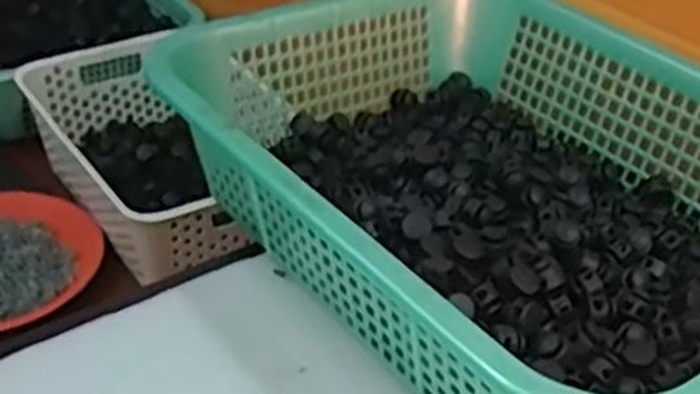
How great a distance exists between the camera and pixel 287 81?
627 mm

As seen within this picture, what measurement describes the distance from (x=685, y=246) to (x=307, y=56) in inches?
10.96

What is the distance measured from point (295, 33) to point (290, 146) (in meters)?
0.076

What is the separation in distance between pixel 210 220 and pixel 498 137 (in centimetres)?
27.6

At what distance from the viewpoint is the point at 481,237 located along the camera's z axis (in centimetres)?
48.9

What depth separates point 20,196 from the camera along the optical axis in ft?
2.996

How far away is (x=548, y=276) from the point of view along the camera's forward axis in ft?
1.520

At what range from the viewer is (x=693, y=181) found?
575 mm

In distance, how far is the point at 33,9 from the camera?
123.5cm

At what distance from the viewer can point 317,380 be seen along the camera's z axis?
0.475 m

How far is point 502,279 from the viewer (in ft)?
1.515

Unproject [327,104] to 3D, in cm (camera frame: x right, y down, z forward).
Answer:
(-1.5, -6.5, 64.9)

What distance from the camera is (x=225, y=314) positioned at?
501 mm

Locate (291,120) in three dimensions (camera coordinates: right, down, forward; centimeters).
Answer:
(-3.9, -5.2, 63.2)

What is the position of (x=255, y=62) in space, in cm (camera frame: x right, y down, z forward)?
(-6.1, -8.8, 60.5)

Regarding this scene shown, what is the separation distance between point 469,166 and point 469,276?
0.432 feet

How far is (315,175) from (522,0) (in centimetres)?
21.3
